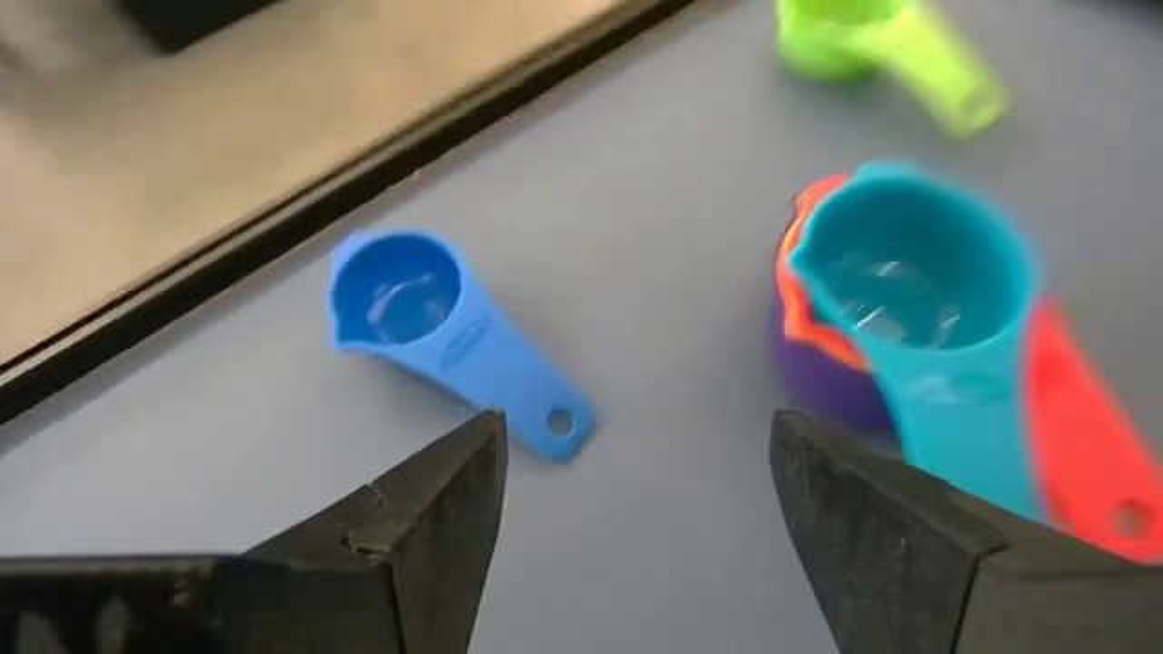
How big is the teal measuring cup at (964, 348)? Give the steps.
Real size ≈ 10.6 cm
Endpoints: (858, 175), (1031, 457)
Apparent size = √((1031 - 858)² + (457 - 175)²) = 331 px
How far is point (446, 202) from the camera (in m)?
0.320
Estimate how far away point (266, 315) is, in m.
0.297
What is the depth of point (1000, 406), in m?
0.166
